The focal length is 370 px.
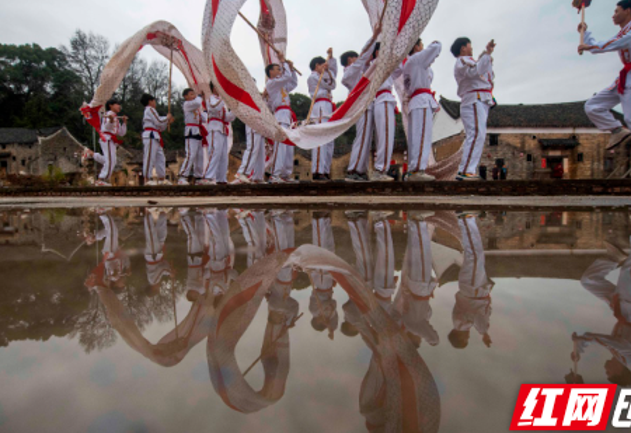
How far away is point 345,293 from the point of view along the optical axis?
887mm

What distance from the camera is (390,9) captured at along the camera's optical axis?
3.37 meters

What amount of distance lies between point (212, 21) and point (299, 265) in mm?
3071

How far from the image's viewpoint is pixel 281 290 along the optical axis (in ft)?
3.11

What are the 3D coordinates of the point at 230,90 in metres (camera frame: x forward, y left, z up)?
(3.73, 0.85, 1.28)

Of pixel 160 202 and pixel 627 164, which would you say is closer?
pixel 160 202

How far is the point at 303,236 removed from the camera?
1842 millimetres

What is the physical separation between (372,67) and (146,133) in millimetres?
6722

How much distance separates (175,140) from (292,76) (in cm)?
3793

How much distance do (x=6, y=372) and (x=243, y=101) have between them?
350 cm

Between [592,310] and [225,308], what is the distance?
76 cm

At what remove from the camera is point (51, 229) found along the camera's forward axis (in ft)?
8.01

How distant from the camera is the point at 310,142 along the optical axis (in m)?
4.02

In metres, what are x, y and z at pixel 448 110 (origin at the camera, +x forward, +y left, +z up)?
(27.54, -10.20, 8.22)

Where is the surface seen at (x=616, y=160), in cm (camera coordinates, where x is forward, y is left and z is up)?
(2326, -1984, 372)

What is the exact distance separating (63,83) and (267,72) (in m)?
48.0

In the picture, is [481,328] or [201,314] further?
[201,314]

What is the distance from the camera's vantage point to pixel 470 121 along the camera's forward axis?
5548 mm

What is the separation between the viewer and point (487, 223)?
7.22 feet

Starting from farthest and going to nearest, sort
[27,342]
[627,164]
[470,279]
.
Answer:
1. [627,164]
2. [470,279]
3. [27,342]

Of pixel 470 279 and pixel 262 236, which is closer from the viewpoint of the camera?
pixel 470 279

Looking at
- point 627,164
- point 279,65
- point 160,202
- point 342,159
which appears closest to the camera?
point 160,202

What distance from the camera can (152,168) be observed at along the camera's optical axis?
962 centimetres
